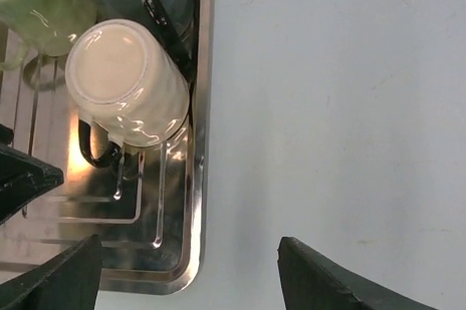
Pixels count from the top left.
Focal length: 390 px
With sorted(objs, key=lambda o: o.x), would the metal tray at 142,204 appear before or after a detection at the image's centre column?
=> before
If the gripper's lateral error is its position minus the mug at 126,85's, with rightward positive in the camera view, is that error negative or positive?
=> positive
